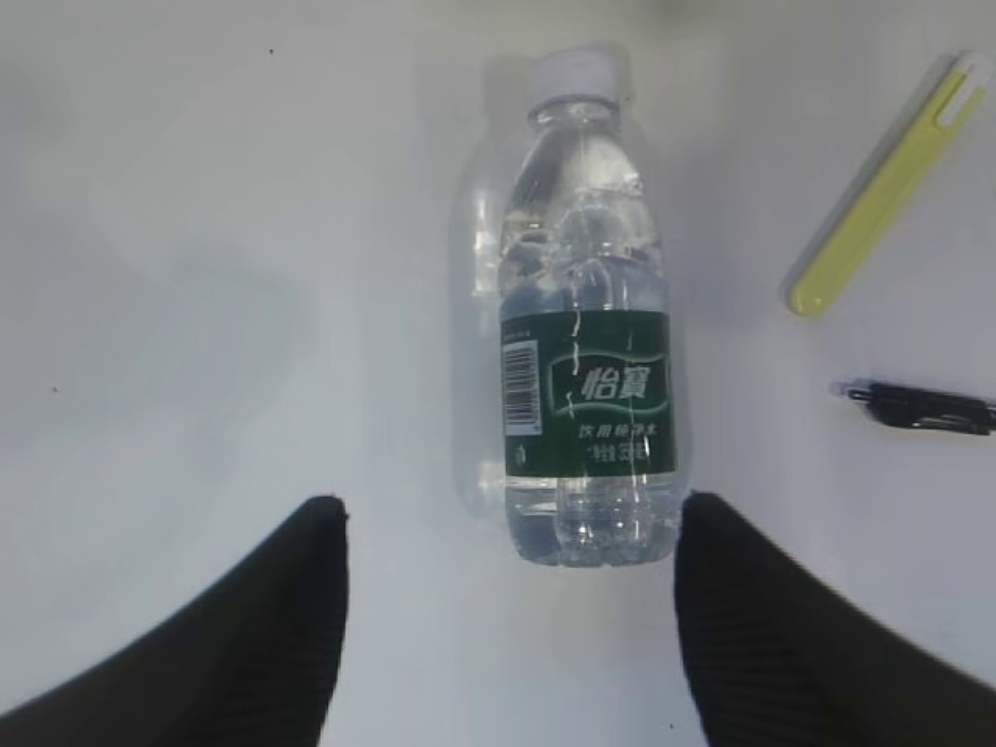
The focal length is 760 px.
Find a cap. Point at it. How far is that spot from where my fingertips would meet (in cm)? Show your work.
Where the fingertips would meet: pixel (513, 550), depth ≈ 12.0 cm
Cap: pixel (571, 73), depth ≈ 27.0 cm
Forward = object depth − fingertip depth = 27.0 − 12.0 = 15.0 cm
Right of the fingertips ≈ 2.3 cm
Down from the fingertips ≈ -12.8 cm
Straight-line distance = √(forward² + right² + down²) = √(15.0² + 2.3² + (-12.8)²) = 19.9 cm
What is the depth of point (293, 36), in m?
0.31
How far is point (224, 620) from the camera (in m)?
0.08
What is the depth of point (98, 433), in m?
0.29
